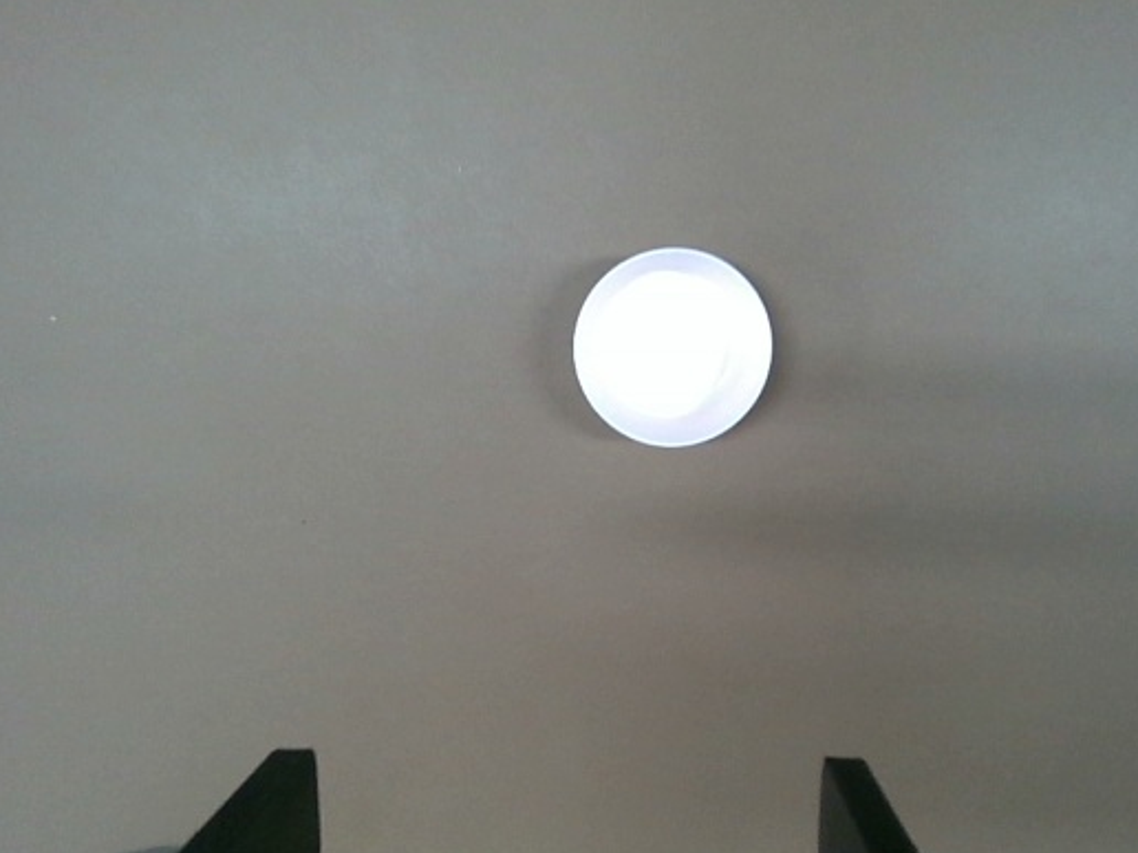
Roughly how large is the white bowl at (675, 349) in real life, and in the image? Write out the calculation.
Physical span ≈ 12.4 cm
Edge pixels: (672, 247), (672, 448)
Span in pixels = 448 − 247 = 201 px
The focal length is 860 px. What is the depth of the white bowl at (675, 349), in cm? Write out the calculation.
Distance from the camera = focal length × physical span ÷ span in pixels = 860 × 12.4 ÷ 201 = 53.1 cm
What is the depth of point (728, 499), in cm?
57.8
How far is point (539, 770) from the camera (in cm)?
62.1
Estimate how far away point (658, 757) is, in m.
0.619
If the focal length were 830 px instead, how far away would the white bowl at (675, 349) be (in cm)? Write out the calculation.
Distance from the camera = focal length × physical span ÷ span in pixels = 830 × 12.4 ÷ 201 = 51.2 cm
